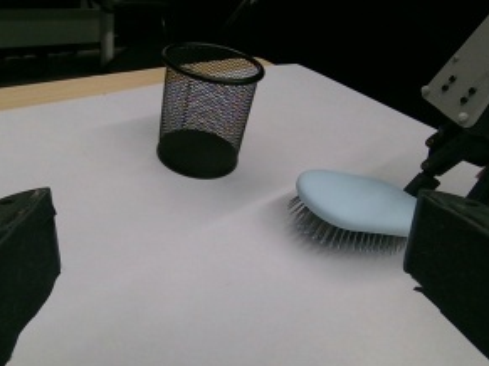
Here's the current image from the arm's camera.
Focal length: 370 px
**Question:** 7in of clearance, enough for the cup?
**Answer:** Yes.

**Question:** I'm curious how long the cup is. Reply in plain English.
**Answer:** Tip to tip, the cup measures about 5.1in.

